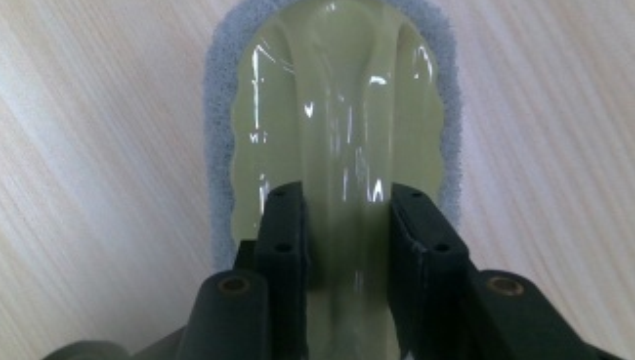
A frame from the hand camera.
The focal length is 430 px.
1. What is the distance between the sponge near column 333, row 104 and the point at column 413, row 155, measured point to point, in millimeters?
~36 mm
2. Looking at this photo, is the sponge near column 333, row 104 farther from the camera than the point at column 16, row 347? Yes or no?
No
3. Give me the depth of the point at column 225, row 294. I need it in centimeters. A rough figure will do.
I'd say 7 cm.
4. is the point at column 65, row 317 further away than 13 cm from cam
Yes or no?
Yes
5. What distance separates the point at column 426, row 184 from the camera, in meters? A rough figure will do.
About 0.13 m from the camera.
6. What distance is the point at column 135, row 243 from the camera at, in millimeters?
Estimated at 184 mm.
